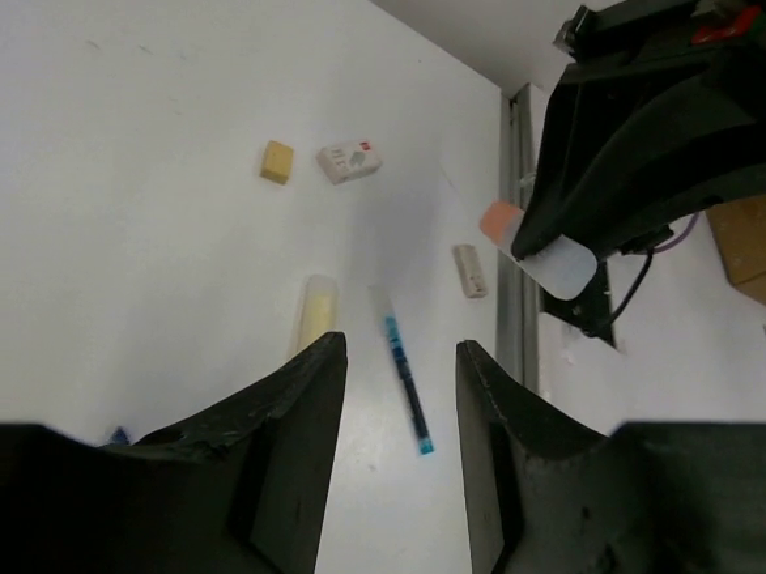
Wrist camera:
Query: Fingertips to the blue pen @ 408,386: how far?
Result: about 0.261 meters
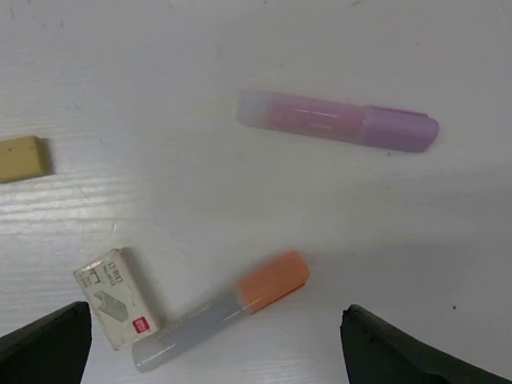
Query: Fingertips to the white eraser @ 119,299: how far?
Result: about 0.123 meters
